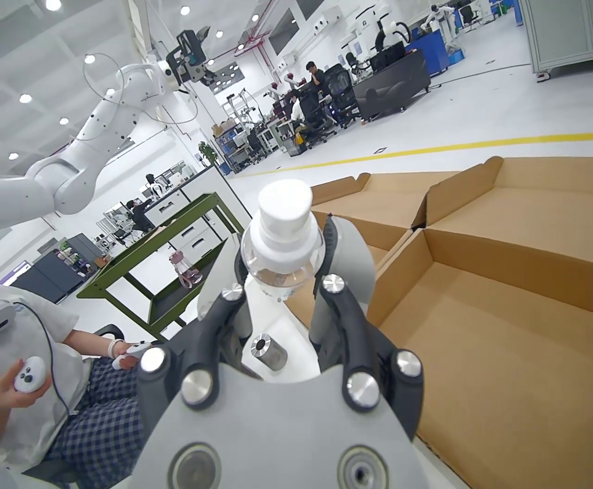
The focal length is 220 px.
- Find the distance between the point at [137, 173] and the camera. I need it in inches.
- about 237.7 inches
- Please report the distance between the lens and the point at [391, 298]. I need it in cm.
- about 31.4 centimetres
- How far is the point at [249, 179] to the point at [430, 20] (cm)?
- about 494.3 centimetres
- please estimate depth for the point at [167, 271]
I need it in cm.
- about 310.9 centimetres
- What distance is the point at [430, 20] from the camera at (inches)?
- about 155.4 inches
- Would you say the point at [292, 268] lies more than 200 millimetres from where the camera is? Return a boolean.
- false
